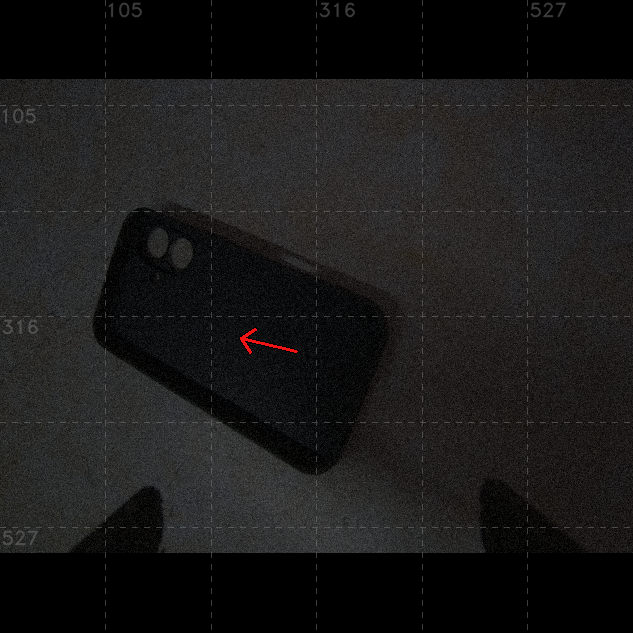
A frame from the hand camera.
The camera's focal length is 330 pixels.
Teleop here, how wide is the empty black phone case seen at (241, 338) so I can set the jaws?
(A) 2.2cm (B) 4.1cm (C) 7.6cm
C
